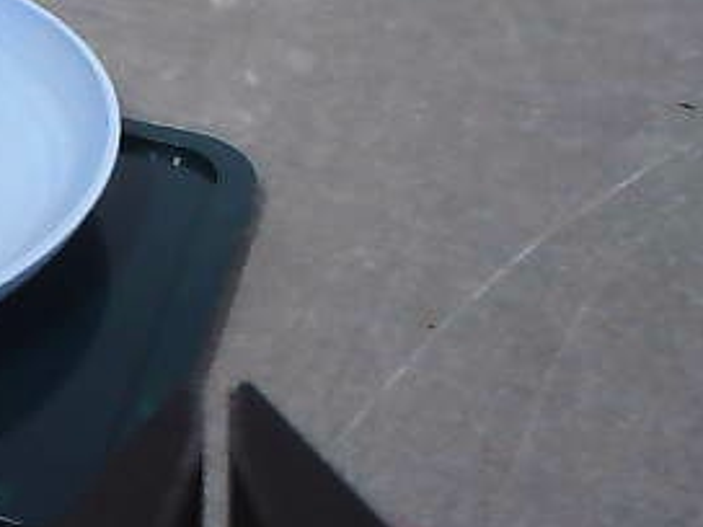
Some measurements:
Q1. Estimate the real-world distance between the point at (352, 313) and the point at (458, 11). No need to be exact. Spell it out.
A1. Eight inches

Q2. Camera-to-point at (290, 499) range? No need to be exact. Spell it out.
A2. Four inches

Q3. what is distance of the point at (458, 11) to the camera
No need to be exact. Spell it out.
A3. Twenty inches

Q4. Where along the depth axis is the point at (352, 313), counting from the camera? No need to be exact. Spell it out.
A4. Thirteen inches

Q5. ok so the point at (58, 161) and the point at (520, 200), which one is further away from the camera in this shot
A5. The point at (520, 200)

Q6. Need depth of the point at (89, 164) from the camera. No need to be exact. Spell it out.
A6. Thirteen inches

